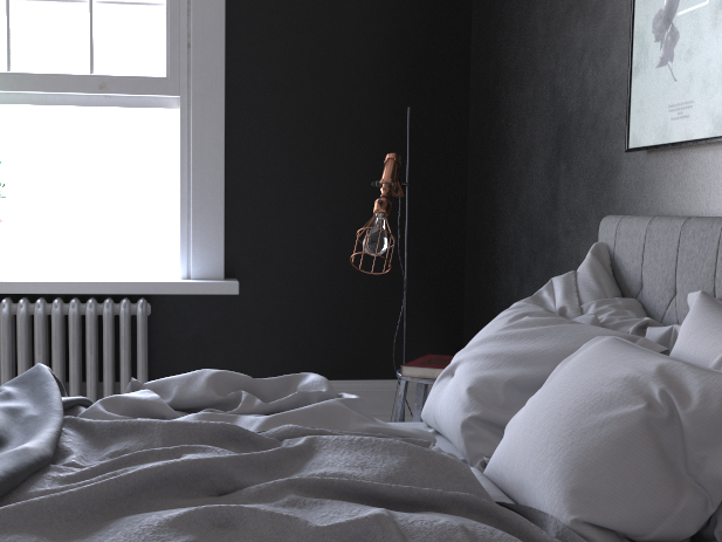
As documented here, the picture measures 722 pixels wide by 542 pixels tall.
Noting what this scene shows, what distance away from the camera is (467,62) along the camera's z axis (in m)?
5.96

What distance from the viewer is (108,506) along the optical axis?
2.14m

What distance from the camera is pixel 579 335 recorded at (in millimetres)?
2908

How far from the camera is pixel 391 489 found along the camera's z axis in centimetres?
222

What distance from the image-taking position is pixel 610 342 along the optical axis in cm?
258

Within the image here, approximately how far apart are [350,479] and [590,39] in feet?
8.37

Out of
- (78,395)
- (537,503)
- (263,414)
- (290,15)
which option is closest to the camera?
(537,503)

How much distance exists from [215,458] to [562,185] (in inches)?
101

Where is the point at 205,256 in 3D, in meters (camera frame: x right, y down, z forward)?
(-0.85, -0.08, 5.65)

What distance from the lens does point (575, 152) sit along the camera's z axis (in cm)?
433

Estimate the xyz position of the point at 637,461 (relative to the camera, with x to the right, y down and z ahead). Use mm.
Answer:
(569, 394, 2145)

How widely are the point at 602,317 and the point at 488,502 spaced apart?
114 centimetres

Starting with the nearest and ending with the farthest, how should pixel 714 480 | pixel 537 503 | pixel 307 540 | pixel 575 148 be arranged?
pixel 307 540, pixel 714 480, pixel 537 503, pixel 575 148

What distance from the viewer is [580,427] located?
2249 millimetres

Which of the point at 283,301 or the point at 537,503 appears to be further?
the point at 283,301

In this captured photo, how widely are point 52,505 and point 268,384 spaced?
3.58 feet

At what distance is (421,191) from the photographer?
5961 millimetres

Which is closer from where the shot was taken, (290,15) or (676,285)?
(676,285)

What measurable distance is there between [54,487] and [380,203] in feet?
8.13

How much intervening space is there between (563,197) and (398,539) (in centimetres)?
275

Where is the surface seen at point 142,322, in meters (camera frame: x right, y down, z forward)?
(-1.14, 0.27, 5.37)

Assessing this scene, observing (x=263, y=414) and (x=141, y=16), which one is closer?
(x=263, y=414)

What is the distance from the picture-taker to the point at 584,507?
6.98ft
